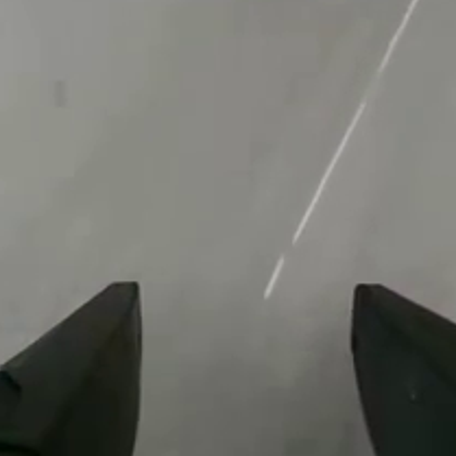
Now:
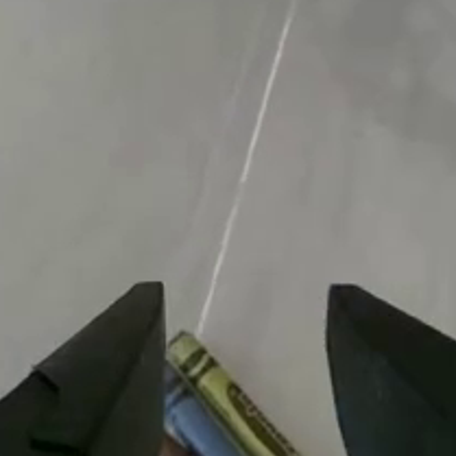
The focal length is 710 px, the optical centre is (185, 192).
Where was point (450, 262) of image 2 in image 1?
out of view
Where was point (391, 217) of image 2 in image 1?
out of view
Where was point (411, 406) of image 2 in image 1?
on the gripper
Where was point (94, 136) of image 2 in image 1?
out of view
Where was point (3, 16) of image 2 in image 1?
out of view
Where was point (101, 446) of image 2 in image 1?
on the gripper
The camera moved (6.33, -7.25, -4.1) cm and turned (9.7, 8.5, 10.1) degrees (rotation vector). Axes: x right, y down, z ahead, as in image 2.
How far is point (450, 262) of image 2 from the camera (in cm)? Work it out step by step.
Match in image 1: out of view, so can't triangulate
Depth ~ 19.9 cm
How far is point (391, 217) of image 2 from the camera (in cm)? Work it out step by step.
Match in image 1: out of view, so can't triangulate
Depth ~ 20.8 cm
